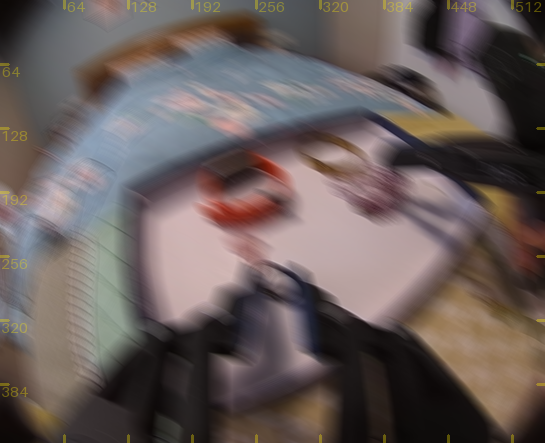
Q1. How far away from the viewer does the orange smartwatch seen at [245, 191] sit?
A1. 186 millimetres

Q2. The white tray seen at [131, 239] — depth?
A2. 130 millimetres

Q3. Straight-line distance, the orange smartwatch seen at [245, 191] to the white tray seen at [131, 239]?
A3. 106 millimetres

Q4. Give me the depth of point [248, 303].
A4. 89 millimetres

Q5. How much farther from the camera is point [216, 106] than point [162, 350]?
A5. 405 millimetres

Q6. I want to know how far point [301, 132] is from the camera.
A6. 209 millimetres

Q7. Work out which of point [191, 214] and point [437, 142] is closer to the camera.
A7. point [437, 142]

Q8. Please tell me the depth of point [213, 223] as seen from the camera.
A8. 166 millimetres

